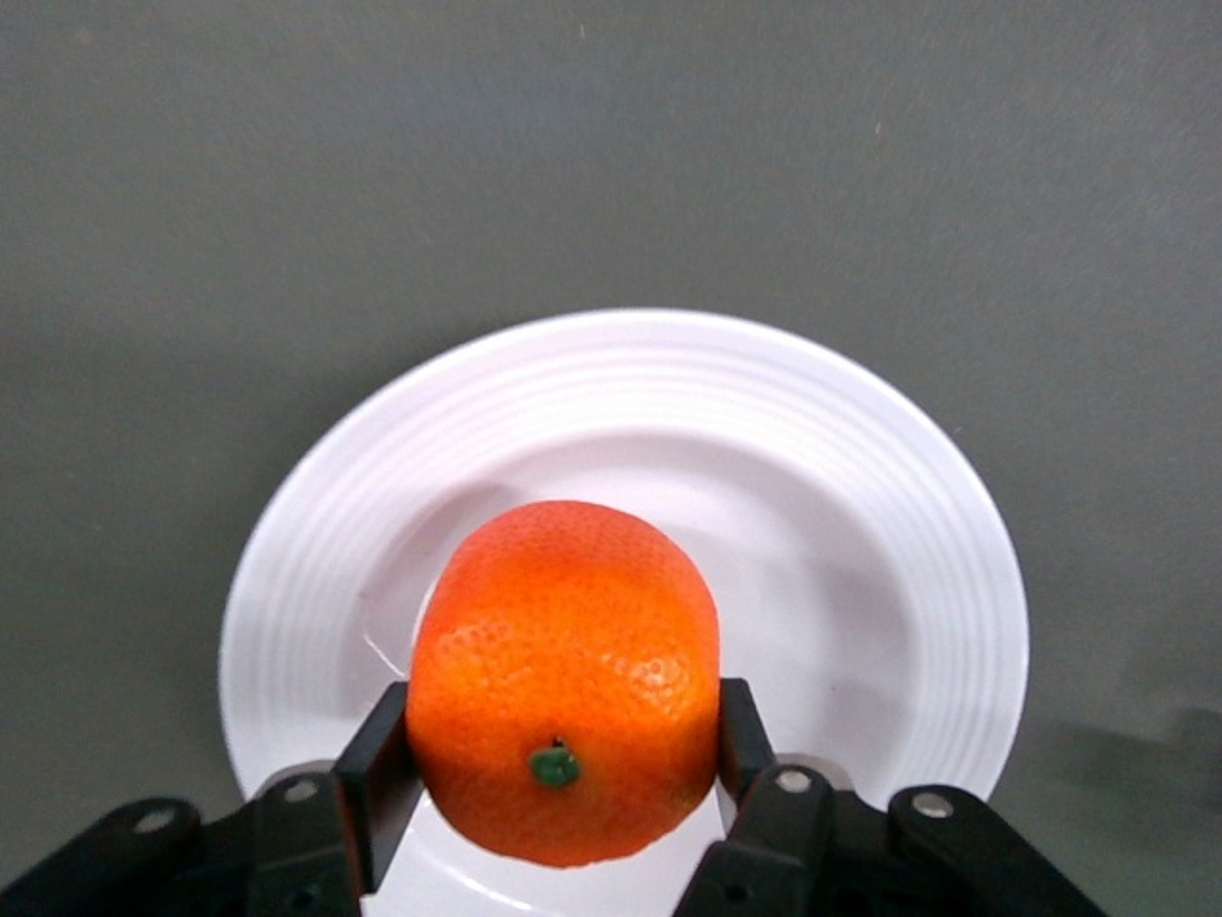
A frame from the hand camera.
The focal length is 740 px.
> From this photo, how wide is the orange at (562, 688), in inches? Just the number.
2.3
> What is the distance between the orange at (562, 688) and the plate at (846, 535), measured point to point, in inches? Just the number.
4.2
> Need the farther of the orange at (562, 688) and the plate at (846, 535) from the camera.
plate
